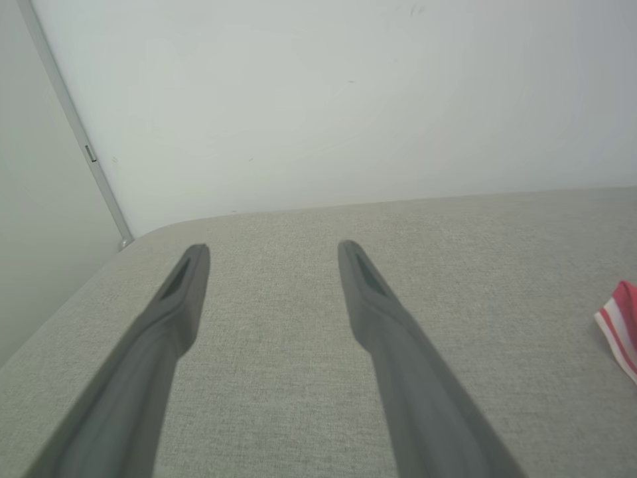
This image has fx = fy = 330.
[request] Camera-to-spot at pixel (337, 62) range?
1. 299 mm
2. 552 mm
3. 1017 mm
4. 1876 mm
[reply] 2.
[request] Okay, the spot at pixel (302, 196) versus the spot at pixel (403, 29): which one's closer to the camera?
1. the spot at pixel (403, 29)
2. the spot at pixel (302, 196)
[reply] 1.
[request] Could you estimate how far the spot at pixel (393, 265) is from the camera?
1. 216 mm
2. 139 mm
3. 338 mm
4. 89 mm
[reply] 3.
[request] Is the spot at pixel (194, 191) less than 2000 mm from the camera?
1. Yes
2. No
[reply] 1.
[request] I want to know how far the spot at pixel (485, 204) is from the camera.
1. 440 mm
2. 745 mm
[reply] 1.
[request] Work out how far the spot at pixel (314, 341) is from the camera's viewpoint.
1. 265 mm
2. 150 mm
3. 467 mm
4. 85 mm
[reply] 1.
